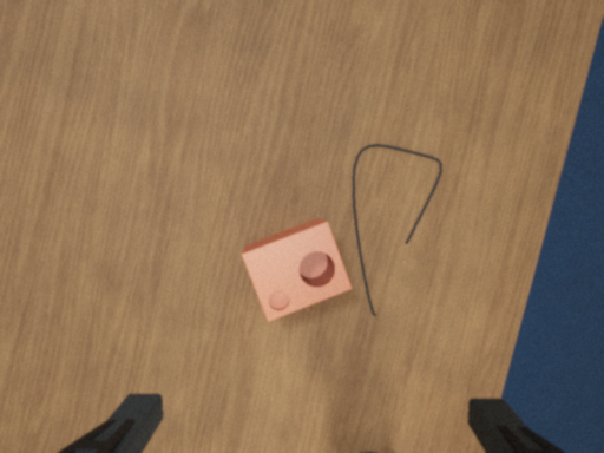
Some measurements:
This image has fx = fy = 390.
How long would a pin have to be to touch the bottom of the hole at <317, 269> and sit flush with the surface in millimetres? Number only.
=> 42
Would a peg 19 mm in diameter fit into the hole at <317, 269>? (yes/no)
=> Yes
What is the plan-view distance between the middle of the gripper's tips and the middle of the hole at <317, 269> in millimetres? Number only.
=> 33
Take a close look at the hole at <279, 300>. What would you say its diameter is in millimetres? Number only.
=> 18
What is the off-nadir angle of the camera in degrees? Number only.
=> 7
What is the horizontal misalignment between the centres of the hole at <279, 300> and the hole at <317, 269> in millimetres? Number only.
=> 44
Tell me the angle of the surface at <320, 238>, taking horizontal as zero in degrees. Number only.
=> 0
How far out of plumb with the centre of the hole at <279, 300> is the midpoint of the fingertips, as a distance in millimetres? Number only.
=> 29
